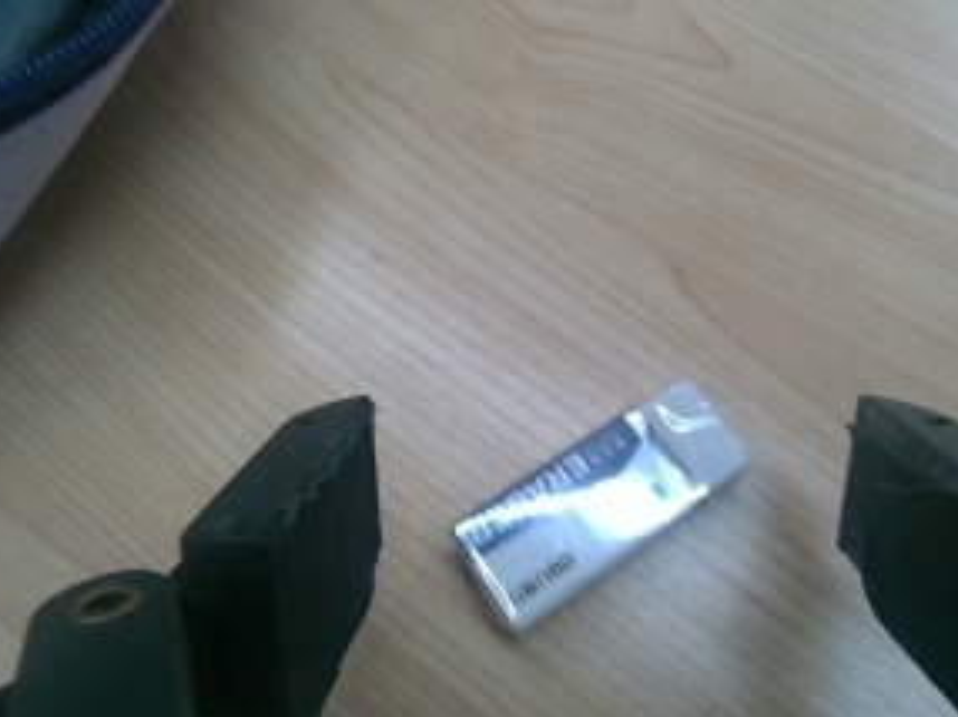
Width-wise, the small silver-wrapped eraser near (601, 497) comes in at 0.7in.
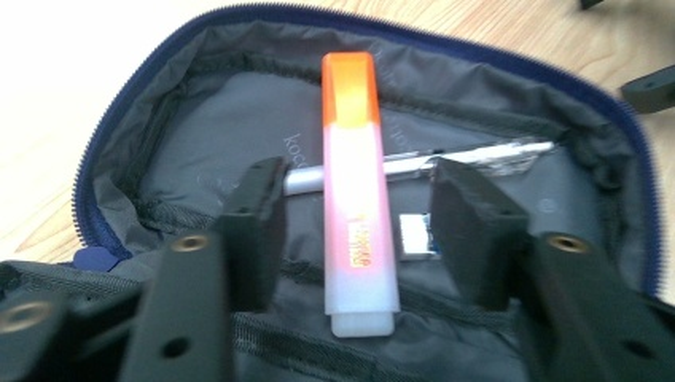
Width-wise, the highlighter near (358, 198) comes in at 1.0in.
